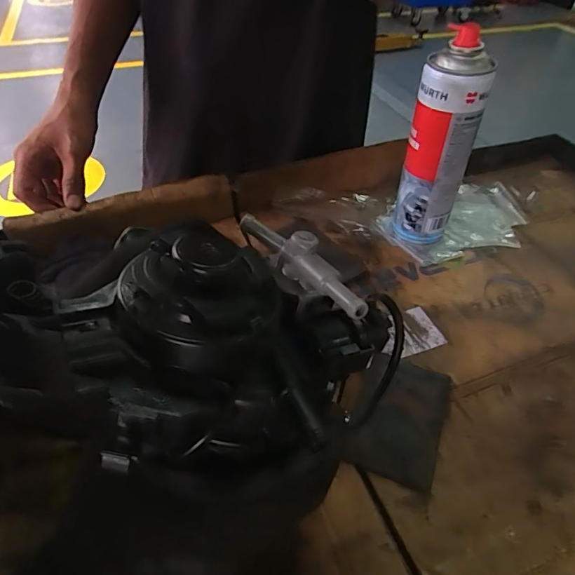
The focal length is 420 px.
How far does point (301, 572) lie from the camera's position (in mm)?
271

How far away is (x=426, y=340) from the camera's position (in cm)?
41.7

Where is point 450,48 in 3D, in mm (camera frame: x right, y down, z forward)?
(154, -226, 399)

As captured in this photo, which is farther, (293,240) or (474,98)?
(474,98)

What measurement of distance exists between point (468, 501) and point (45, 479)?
307 millimetres

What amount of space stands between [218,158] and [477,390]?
1.412 feet

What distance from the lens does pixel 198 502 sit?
196mm

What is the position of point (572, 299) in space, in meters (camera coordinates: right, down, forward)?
(0.317, 0.013, 0.471)

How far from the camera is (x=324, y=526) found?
291 millimetres

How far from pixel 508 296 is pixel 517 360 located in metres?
0.09

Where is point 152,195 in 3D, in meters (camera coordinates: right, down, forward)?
(-0.157, -0.106, 0.492)

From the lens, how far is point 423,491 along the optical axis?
0.31 meters

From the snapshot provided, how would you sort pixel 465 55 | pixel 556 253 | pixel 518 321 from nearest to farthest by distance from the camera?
pixel 465 55
pixel 518 321
pixel 556 253

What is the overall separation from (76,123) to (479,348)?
481 mm

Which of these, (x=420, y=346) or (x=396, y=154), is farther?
(x=396, y=154)

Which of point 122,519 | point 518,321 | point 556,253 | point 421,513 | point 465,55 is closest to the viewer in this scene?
point 122,519

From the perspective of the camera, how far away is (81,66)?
18.85 inches

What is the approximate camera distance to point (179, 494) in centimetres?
19.8

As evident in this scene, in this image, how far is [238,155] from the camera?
22.40 inches

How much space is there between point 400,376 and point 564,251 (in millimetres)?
328

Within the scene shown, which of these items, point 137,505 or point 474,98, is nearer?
point 137,505

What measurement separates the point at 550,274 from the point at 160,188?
465 millimetres

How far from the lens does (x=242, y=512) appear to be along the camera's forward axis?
0.19 meters
